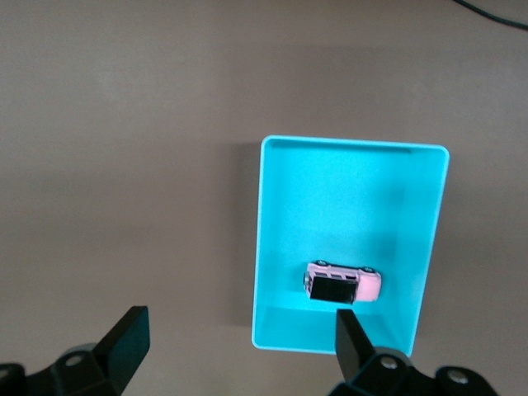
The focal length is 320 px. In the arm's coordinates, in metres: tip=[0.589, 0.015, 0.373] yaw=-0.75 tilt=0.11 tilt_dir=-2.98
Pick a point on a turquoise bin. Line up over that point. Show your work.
Turquoise bin: at (346, 198)
Spot straight below the gripper: (272, 189)
Offset right in the picture ≈ 0.123 m
Offset up in the picture ≈ -0.016 m
Picture right, in the arm's axes = (cos(yaw), sin(yaw)) = (cos(-0.75), sin(-0.75)) = (0.732, -0.682)
Picture up, in the arm's axes = (-sin(yaw), cos(yaw)) = (0.682, 0.732)
Move = offset right * picture right + offset up * picture up = 0.123 * (0.732, -0.682) + (-0.016) * (0.682, 0.732) = (0.079, -0.096) m
Target = tip + move = (0.589, 0.015) + (0.079, -0.096) = (0.668, -0.081) m
Distance to move = sqrt(0.079^2 + (-0.096)^2) = 0.124 m
Already lined up (within 0.02 m)? 0.124 >= 0.02, so no
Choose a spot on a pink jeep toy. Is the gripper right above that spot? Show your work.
Pink jeep toy: at (344, 283)
Spot straight below the gripper: (272, 189)
Offset right in the picture ≈ 0.115 m
Offset up in the picture ≈ -0.143 m
Picture right, in the arm's axes = (cos(yaw), sin(yaw)) = (cos(-0.75), sin(-0.75)) = (0.732, -0.682)
Picture up, in the arm's axes = (-sin(yaw), cos(yaw)) = (0.682, 0.732)
Move = offset right * picture right + offset up * picture up = 0.115 * (0.732, -0.682) + (-0.143) * (0.682, 0.732) = (-0.013, -0.183) m
Target = tip + move = (0.589, 0.015) + (-0.013, -0.183) = (0.576, -0.168) m
Distance to move = sqrt((-0.013)^2 + (-0.183)^2) = 0.183 m
Lined up (within 0.02 m)? 0.183 >= 0.02, so no
